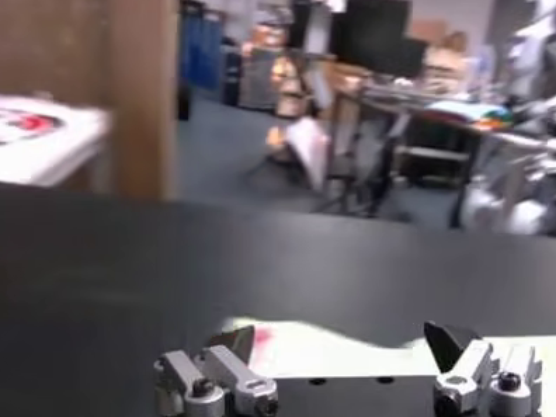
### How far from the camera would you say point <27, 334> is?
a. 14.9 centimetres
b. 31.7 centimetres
b. 31.7 centimetres

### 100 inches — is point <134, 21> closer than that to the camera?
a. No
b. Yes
b. Yes

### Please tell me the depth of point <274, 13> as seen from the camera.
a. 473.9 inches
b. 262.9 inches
b. 262.9 inches

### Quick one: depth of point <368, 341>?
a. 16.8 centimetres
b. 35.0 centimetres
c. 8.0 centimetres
b. 35.0 centimetres

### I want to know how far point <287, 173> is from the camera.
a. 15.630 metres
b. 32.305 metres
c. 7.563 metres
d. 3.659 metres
d. 3.659 metres

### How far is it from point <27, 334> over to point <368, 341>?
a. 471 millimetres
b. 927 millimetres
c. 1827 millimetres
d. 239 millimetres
d. 239 millimetres

